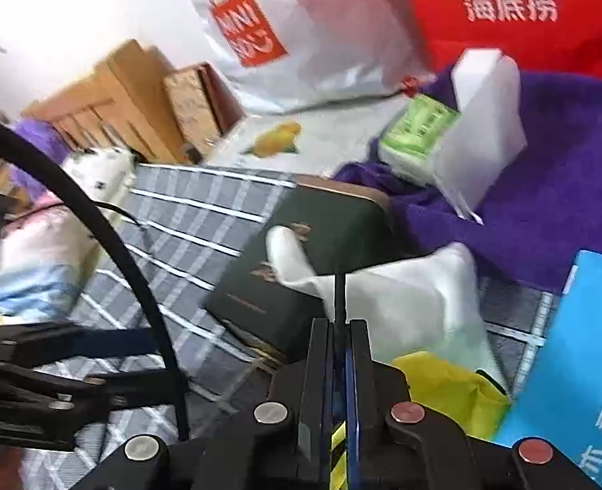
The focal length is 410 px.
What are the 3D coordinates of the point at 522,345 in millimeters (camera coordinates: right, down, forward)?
(128, 61, 209)

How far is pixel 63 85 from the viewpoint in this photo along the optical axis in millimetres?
1337

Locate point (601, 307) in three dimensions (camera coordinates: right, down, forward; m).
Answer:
(0.135, 0.031, 0.148)

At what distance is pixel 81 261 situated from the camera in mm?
1046

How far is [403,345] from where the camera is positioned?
0.204 meters

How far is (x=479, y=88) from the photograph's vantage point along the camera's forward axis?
25.1cm

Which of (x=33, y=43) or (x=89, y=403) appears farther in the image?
(x=33, y=43)

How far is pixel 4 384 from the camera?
13.9 centimetres

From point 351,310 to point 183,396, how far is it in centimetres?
9.6

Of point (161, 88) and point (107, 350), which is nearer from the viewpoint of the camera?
point (107, 350)

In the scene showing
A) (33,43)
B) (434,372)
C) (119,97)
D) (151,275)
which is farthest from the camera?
(33,43)

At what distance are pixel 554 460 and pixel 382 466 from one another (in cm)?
3.3

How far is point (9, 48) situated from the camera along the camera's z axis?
1.426m

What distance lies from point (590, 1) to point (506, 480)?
1.260ft

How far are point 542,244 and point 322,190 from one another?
0.491 ft

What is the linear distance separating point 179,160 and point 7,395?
3.010ft

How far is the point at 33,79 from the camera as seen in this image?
1.499 m

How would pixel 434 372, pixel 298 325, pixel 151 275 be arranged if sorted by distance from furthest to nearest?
pixel 151 275 → pixel 298 325 → pixel 434 372

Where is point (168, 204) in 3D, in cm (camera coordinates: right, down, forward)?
(-16.1, -4.8, 47.7)

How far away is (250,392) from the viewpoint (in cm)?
26.7

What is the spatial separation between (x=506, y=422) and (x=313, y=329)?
9.6 cm

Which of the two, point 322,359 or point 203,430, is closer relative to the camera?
point 322,359

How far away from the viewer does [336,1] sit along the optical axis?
0.375m
